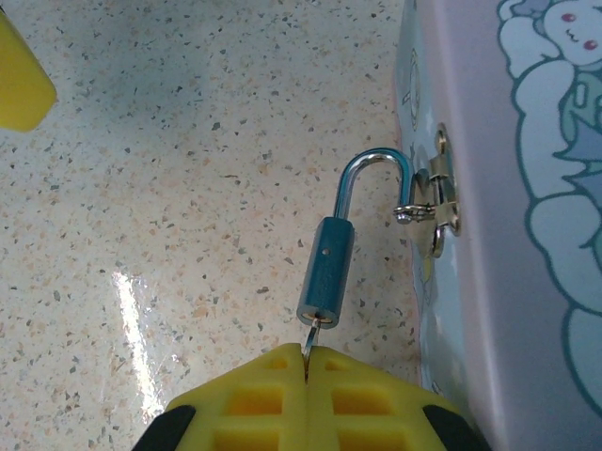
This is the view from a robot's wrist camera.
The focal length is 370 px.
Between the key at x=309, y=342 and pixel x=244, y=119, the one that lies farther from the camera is pixel x=244, y=119.
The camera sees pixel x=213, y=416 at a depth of 2.4 inches.
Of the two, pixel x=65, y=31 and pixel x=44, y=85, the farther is pixel x=65, y=31.
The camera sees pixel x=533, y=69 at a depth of 2.5 inches.
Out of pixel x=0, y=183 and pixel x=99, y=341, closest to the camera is pixel x=99, y=341.
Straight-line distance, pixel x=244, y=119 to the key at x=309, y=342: 4.1 inches.
